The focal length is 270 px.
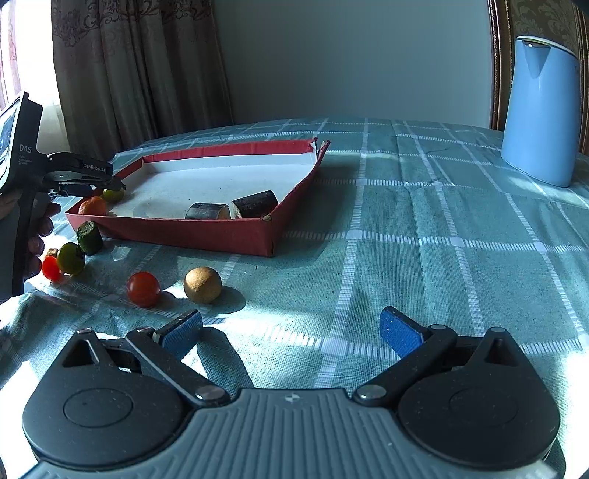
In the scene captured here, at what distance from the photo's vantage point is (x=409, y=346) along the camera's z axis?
95 mm

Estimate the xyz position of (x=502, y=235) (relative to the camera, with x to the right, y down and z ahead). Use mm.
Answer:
(190, -8, 194)

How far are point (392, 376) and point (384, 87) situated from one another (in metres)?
1.151

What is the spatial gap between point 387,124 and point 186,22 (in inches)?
43.69

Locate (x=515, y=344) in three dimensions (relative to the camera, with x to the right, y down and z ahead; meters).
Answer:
(0.073, 0.032, 0.063)

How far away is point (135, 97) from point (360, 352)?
1.118m

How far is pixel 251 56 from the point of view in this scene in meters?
1.090

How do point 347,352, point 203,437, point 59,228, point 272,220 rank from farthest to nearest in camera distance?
point 59,228, point 272,220, point 347,352, point 203,437

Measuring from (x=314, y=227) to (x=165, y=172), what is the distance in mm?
309

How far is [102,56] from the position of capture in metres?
0.656

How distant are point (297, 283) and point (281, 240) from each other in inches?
2.08

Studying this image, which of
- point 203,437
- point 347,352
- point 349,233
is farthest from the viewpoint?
point 349,233

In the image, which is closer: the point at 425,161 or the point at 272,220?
the point at 272,220

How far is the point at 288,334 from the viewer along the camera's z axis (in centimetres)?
15.4

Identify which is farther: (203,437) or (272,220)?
(272,220)

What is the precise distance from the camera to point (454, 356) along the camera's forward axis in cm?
7.7

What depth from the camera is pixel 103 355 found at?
2.55 inches

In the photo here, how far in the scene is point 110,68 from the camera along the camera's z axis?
0.685m

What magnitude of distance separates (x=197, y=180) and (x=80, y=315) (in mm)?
243

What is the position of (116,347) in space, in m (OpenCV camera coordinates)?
(-0.059, 0.034, 0.075)

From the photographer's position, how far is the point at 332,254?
21.0 centimetres

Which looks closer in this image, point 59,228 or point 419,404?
point 419,404

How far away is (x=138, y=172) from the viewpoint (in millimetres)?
419
